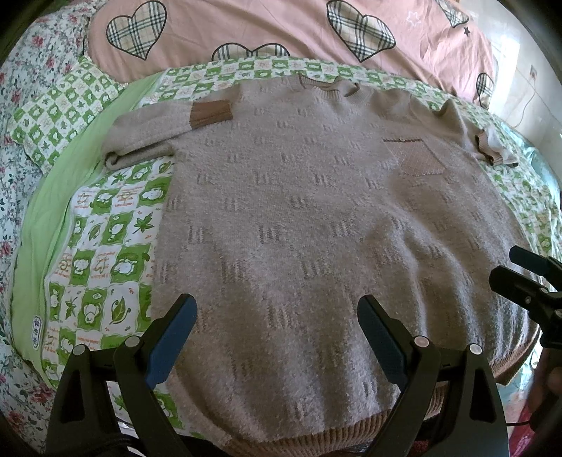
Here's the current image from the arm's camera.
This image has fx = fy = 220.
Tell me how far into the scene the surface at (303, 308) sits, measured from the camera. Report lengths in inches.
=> 6.1 inches
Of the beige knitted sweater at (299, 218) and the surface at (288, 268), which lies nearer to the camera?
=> the surface at (288, 268)
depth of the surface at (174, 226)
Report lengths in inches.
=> 7.6 inches
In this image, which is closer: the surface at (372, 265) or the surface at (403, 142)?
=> the surface at (372, 265)
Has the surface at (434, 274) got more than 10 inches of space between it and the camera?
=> no
